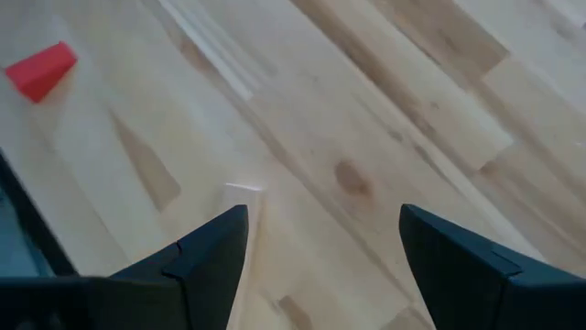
### Can you confirm the red block lies to the right of the end effector? Return a boolean.
false

### Which direction along the image's vertical axis must the gripper shift to point at the red block?
up

### Report the depth value at the red block. No need to be exact.
about 29 cm

